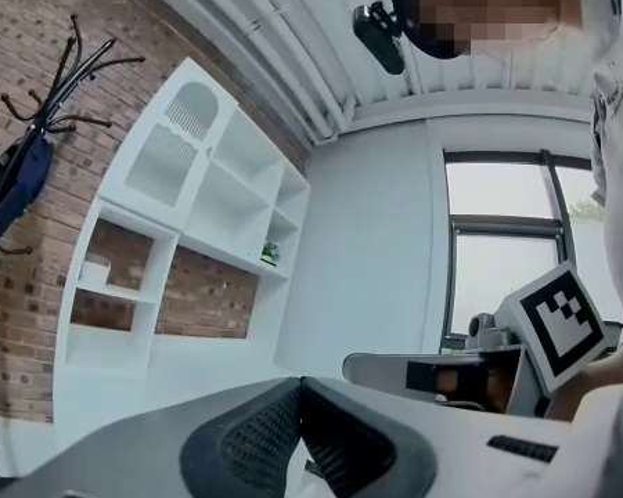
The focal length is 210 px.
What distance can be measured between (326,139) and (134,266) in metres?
1.727

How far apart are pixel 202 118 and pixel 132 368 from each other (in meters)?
0.976

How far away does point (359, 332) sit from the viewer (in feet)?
3.997

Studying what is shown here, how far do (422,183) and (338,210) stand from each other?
65.0cm

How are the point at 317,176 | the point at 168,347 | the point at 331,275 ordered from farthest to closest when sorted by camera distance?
the point at 317,176, the point at 331,275, the point at 168,347

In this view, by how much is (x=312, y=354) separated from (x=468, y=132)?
6.947ft

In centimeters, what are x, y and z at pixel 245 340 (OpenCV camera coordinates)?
(-41.7, 58.1, 121.2)

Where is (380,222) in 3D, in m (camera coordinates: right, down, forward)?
(0.475, -0.192, 1.441)

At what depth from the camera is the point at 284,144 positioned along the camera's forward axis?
67.11 inches

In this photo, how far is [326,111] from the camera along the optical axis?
5.353 ft

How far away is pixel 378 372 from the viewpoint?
13.8cm

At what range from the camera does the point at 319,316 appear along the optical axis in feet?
4.502

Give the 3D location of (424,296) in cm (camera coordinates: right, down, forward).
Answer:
(66.8, 26.9, 114.1)

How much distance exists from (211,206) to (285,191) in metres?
0.566

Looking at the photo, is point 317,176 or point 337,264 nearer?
point 337,264

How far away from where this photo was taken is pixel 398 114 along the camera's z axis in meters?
1.590

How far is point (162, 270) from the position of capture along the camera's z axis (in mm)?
630

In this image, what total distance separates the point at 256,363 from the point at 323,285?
2.217ft

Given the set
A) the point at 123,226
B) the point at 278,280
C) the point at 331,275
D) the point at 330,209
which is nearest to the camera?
the point at 123,226

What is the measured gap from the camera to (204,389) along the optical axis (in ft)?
1.855

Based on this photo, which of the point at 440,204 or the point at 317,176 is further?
the point at 317,176

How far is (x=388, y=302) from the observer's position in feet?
3.997
